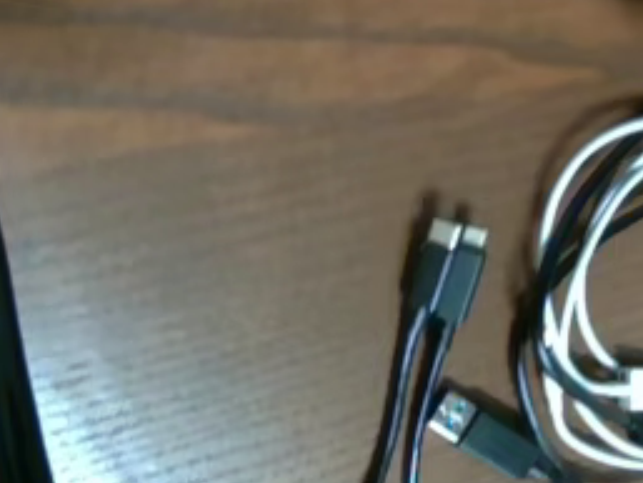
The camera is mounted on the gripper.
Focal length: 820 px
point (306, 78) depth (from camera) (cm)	20.4
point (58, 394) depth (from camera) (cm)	19.8
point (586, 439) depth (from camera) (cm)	26.7
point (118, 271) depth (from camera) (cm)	19.7
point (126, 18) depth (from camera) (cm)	18.6
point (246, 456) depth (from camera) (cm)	22.0
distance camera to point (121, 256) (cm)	19.7
